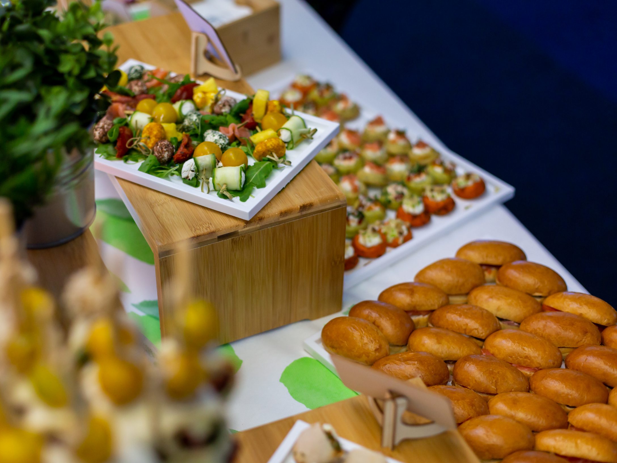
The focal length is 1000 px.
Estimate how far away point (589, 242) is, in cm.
161.8
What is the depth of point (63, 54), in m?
0.772
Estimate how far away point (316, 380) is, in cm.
99.5
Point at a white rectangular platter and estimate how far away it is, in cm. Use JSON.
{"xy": [436, 222], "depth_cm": 119.8}
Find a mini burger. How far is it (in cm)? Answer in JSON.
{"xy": [488, 376], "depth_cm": 92.8}
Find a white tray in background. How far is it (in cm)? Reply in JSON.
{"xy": [213, 198], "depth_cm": 95.9}
